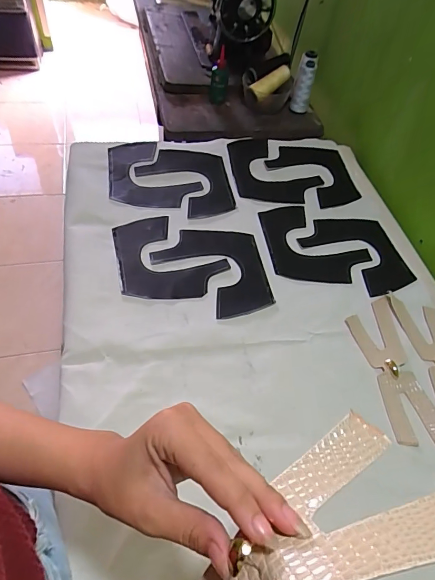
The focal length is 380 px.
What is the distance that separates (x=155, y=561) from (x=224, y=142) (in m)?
0.730

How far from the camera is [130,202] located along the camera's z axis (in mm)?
703

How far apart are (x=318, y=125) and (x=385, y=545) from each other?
874 millimetres

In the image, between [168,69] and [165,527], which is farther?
[168,69]

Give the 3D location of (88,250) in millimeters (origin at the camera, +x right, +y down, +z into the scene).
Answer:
(-212, -64, 623)

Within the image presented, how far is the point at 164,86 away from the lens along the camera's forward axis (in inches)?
36.83

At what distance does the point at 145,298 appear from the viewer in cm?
58.1

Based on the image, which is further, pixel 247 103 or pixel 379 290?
pixel 247 103

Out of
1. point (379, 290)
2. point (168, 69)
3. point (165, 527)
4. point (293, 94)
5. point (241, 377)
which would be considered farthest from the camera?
point (168, 69)

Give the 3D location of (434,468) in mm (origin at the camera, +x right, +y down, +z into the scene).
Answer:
(269, 221, 470)

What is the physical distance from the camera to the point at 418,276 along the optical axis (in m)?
0.642

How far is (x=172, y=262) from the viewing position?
24.72 inches

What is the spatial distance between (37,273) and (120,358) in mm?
1081

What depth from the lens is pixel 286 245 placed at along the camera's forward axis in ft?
2.209

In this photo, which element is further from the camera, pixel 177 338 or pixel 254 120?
pixel 254 120

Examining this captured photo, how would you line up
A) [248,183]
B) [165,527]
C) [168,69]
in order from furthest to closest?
[168,69]
[248,183]
[165,527]

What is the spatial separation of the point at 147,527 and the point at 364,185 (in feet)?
2.442

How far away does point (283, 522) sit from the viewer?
6.99 inches

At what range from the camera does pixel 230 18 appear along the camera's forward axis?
0.895 metres

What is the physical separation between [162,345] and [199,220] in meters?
0.263

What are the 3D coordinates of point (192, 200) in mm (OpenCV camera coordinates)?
(-47, -170, 716)

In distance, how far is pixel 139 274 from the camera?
0.602 metres

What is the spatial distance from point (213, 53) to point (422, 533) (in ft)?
3.517
